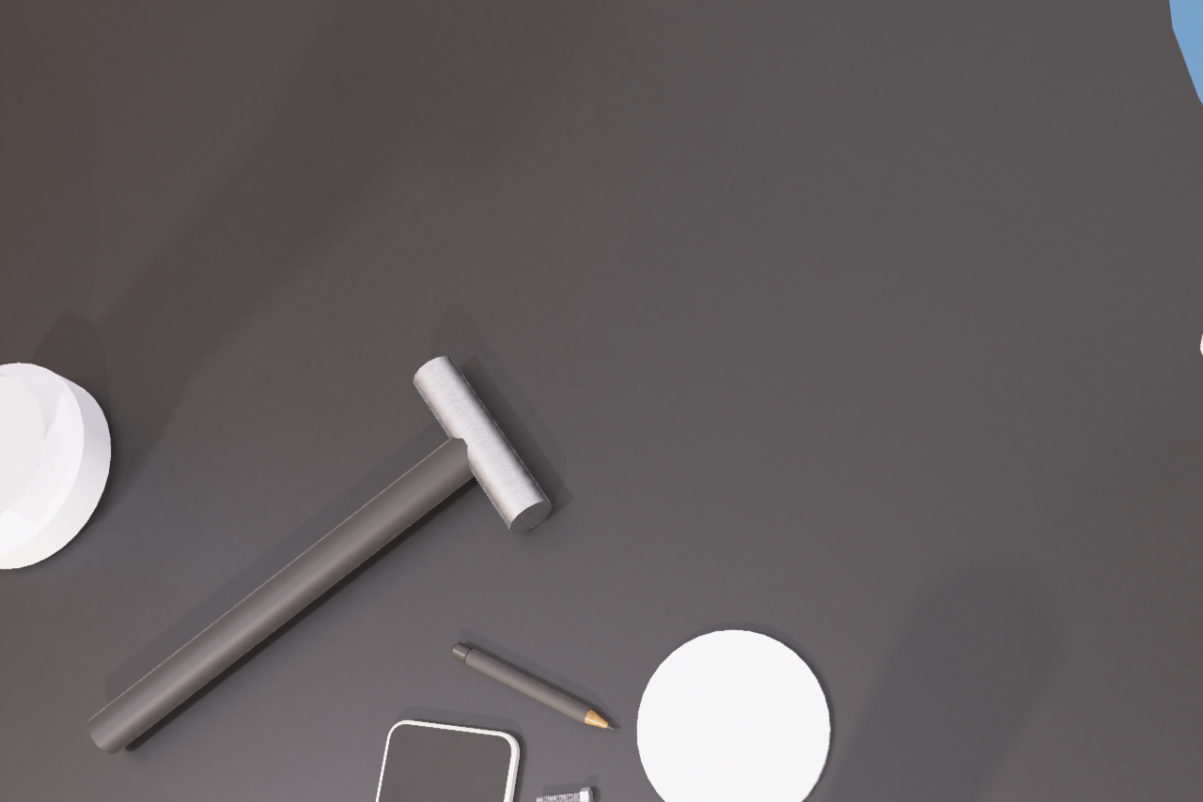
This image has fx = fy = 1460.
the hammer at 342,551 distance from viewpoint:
81 centimetres.
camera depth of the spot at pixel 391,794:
77 centimetres.
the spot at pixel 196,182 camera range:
96 centimetres.
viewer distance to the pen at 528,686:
77 centimetres.
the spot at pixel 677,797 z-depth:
73 centimetres.
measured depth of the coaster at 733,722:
74 centimetres.
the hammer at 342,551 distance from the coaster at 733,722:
24 centimetres.
